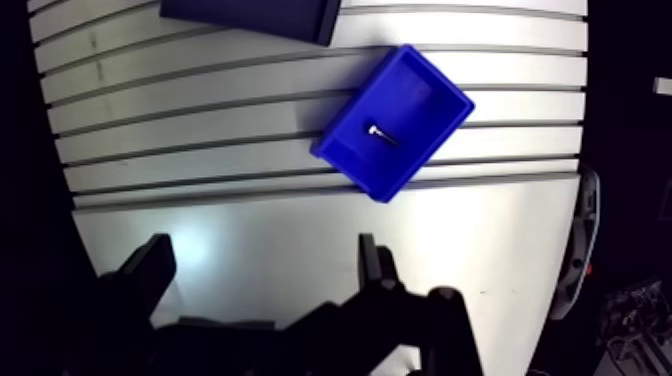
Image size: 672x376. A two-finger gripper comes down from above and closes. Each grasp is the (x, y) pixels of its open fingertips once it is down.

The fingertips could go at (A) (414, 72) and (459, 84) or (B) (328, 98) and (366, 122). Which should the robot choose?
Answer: B

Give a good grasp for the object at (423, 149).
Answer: [[404, 135], [424, 175]]

